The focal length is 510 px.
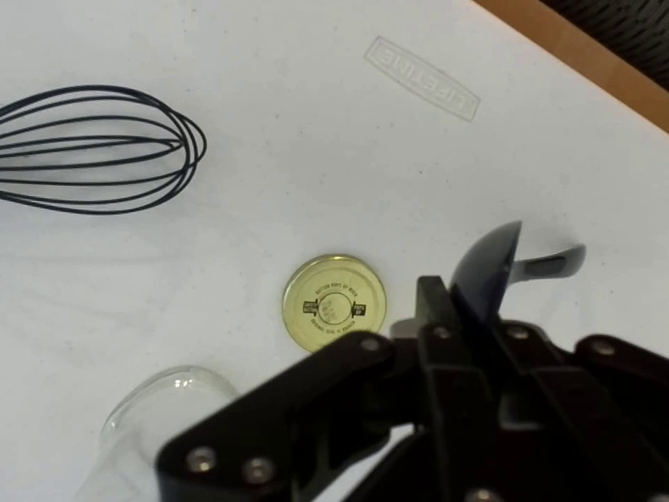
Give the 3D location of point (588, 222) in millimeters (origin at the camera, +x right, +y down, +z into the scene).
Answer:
(174, -20, 341)

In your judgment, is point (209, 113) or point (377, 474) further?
point (209, 113)

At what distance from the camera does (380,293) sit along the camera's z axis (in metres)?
0.33

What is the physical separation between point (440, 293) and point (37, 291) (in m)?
0.26

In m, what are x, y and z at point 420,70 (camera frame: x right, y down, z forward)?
(0.051, -0.108, 0.302)

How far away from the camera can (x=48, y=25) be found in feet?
0.90

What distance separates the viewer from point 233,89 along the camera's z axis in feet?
0.96

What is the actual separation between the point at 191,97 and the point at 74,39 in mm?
63

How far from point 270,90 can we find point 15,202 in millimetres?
154

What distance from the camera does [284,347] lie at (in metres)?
0.34

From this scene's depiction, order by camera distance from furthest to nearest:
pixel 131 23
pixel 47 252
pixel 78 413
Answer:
1. pixel 78 413
2. pixel 47 252
3. pixel 131 23

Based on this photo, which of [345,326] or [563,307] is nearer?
[345,326]

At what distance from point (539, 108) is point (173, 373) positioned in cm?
28.3

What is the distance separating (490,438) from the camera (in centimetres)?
8.1

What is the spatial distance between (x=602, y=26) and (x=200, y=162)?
31.8 cm

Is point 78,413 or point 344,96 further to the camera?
point 78,413

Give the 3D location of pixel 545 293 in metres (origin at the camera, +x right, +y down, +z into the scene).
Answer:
(0.147, 0.030, 0.349)

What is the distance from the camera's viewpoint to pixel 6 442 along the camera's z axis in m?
0.33

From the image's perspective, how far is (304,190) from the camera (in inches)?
12.28

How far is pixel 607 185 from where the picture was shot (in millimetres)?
336

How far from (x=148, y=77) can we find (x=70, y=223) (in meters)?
0.10

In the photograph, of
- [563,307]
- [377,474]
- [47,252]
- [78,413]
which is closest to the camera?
[377,474]

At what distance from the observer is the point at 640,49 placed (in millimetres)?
391
